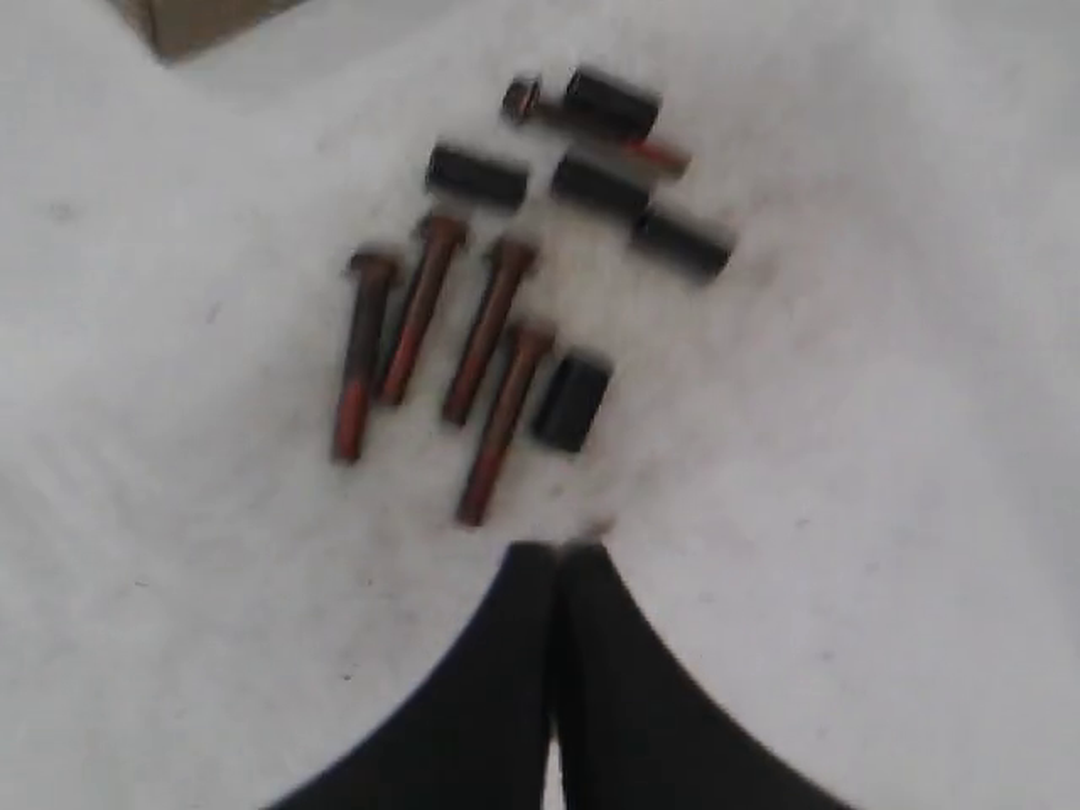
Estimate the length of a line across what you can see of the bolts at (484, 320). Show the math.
True size ≈ 6.3 cm
Opposite edges: (443, 418), (519, 241)
Apparent size = √((519 − 443)² + (418 − 241)²) = 193 px
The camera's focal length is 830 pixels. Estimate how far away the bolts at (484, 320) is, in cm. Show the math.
Depth = focal length × true size ÷ apparent size = 830 × 6.3 ÷ 193 = 27.1 cm
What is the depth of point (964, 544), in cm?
30.3
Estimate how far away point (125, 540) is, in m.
0.237
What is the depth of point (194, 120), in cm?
25.7
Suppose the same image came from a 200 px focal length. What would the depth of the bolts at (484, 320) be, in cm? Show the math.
Depth = focal length × true size ÷ apparent size = 200 × 6.3 ÷ 193 = 6.5 cm
